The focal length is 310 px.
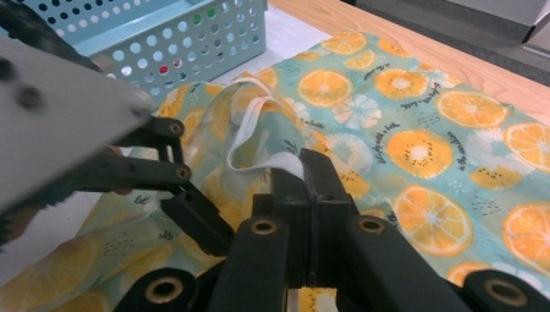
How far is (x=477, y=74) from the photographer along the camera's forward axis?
12.90 inches

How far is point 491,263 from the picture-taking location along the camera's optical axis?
0.193m

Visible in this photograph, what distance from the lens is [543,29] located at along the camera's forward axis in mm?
1354

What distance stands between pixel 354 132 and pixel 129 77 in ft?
0.649

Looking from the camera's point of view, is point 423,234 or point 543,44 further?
point 543,44

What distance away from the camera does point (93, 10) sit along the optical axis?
39.1 cm

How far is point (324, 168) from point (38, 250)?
0.236 m

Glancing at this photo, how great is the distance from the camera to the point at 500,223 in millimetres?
208

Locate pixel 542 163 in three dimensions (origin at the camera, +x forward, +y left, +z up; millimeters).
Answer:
(226, -191, -6)

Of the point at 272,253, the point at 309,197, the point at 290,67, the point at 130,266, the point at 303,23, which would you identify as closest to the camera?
the point at 272,253

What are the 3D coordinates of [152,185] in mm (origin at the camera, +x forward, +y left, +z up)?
(133, 53, -13)

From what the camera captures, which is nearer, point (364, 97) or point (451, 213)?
point (451, 213)

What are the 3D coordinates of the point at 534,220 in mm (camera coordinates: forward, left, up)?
(207, -171, -42)

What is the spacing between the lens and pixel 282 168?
0.350 ft

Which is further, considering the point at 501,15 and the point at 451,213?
the point at 501,15

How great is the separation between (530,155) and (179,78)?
299 millimetres

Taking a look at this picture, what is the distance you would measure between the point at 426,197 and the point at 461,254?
0.043 meters

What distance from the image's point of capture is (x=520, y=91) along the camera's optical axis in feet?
1.007

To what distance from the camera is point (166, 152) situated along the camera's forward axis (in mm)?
152

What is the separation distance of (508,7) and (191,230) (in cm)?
164.6

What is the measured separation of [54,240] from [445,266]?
27.3 centimetres

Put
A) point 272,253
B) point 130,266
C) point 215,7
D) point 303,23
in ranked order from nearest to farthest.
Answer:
point 272,253 < point 130,266 < point 215,7 < point 303,23

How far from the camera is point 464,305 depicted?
49 mm
